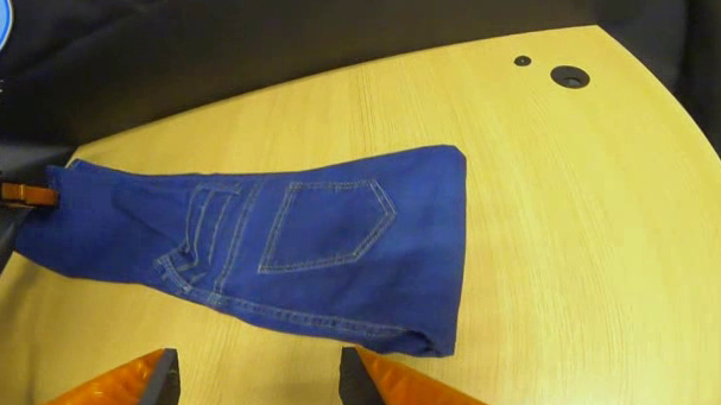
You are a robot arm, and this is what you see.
Q1. Guess how far the point at <273, 103> is from the lens. Write numbers in words.
A1. fifty-seven centimetres

Q2. what depth is the point at <95, 245> at
Write numbers in words.
A2. forty-two centimetres

Q3. Tell me the distance from the viewpoint to the point at <525, 323>. Write numbers in words.
A3. twenty-eight centimetres

Q4. depth of the point at <174, 342>
Write numbers in words.
A4. thirty-four centimetres

Q5. How far away from the viewer does the point at <136, 160> sit? Write numbers in words.
A5. fifty-eight centimetres

Q6. what depth is the point at <467, 120> at
Write numbers in words.
A6. forty-four centimetres

Q7. Camera-to-point at <200, 280> range? Write numbers in words.
A7. thirty-eight centimetres

Q8. Any idea how far the point at <467, 120> is from the point at <136, 160>? Write numbers in words.
A8. fifty-four centimetres

